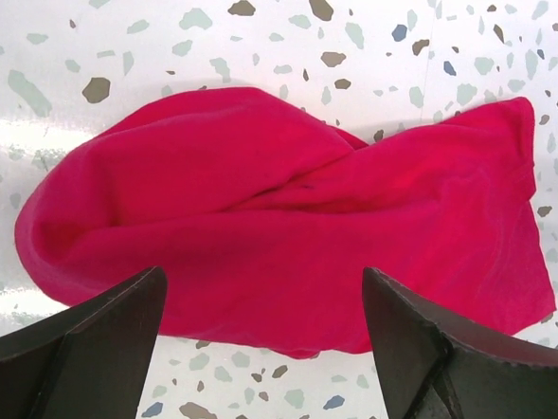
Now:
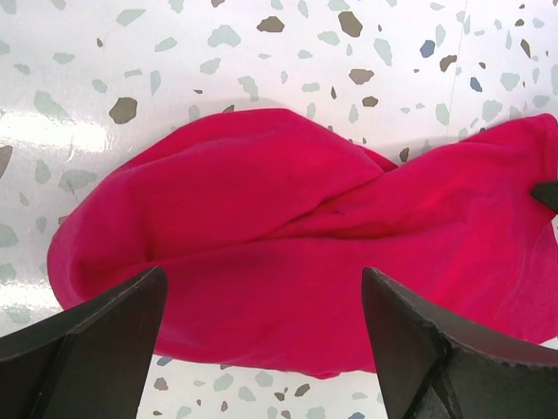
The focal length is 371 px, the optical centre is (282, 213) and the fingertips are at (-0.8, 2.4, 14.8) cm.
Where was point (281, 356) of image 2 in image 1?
[253, 331]
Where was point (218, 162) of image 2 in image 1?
[184, 134]
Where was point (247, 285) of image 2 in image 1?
[214, 256]
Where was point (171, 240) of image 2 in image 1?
[135, 208]
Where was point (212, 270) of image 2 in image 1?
[178, 240]
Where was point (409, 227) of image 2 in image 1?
[382, 205]
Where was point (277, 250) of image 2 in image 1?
[245, 222]
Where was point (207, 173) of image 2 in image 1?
[173, 144]
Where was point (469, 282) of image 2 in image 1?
[445, 262]
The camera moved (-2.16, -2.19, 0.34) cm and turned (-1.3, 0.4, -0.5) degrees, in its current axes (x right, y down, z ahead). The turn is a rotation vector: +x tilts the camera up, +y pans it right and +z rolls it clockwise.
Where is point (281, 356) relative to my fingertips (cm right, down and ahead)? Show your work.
Match in image 1: (253, 331)
Lens distortion: small
Corrected for the turn = (253, 331) rotated by (1.3, -0.4, 0.5) degrees = (250, 322)
Shift in y = 322 − 356 = -34 px
Pixels from centre = 322 − 213 = 109 px
Depth = (focal length × move down − pixels from centre × move ahead) ÷ shift = (371 × (-2.19) − 109 × 0.34) ÷ (-34) = (-812.49 − 37.06) ÷ (-34) = -849.55 ÷ (-34) = 25.0 cm
Right of the camera = (x − centre x) × depth ÷ focal length = (281 − 282) × 25.0 ÷ 371 = -0.1 cm
Down from the camera = (y − centre y) × depth ÷ focal length = (356 − 213) × 25.0 ÷ 371 = 9.6 cm
Offset = (right, down, depth) − fingertips = (-0.1, 9.6, 25.0) − (-0.8, 2.4, 14.8) = (0.7, 7.2, 10.2) cm
Between the fingers? no
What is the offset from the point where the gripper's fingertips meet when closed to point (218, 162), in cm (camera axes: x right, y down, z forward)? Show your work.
Match in image 1: (184, 134)
Lens distortion: small
Corrected for the turn = (184, 134) rotated by (1.3, -0.4, 0.5) degrees = (181, 124)
Shift in y = 124 − 162 = -38 px
Pixels from centre = 124 − 213 = -89 px
Depth = (focal length × move down − pixels from centre × move ahead) ÷ shift = (371 × (-2.19) − (-89) × 0.34) ÷ (-38) = (-812.49 − (-30.26)) ÷ (-38) = -782.23 ÷ (-38) = 20.6 cm
Right of the camera = (x − centre x) × depth ÷ focal length = (218 − 282) × 20.6 ÷ 371 = -3.6 cm
Down from the camera = (y − centre y) × depth ÷ focal length = (162 − 213) × 20.6 ÷ 371 = -2.8 cm
Offset = (right, down, depth) − fingertips = (-3.6, -2.8, 20.6) − (-0.8, 2.4, 14.8) = (-2.8, -5.2, 5.8) cm
Between the fingers? no
